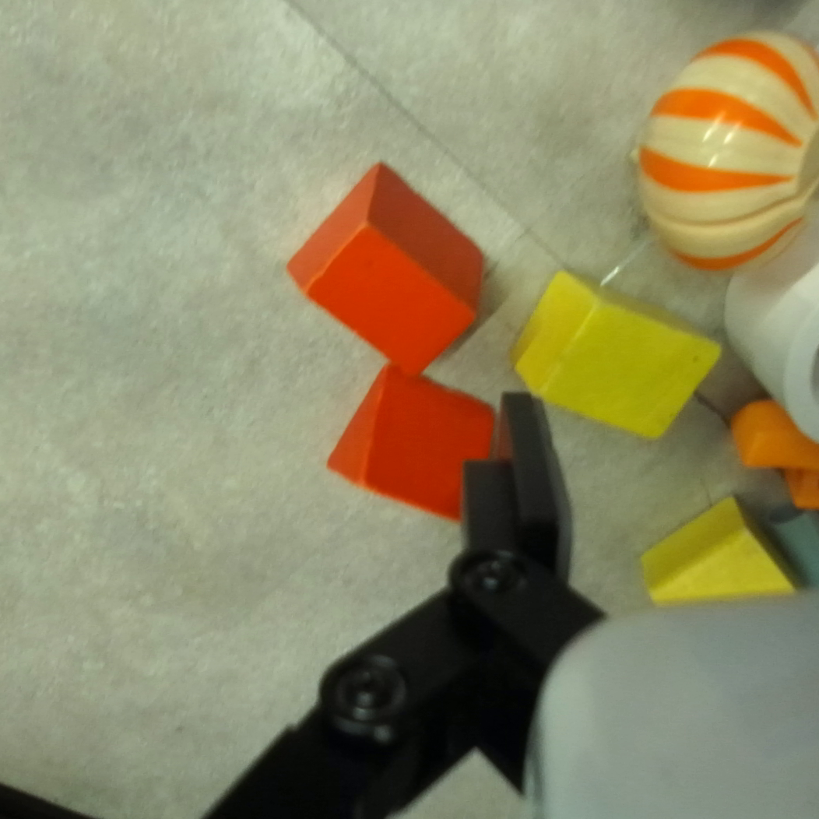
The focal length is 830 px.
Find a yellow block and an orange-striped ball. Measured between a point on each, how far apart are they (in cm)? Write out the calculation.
Yellow block: pixel (617, 351), depth ≈ 22.2 cm
Orange-striped ball: pixel (740, 151), depth ≈ 18.4 cm
Gap across the image ≈ 4.6 cm
Depth gap = 22.2 - 18.4 = 3.8 cm
Total distance = sqrt(gap across the image^2 + depth gap^2) = sqrt(4.6^2 + 3.8^2) = 6.0 cm
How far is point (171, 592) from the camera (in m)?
0.30
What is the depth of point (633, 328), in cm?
21.8
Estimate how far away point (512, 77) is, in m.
0.21
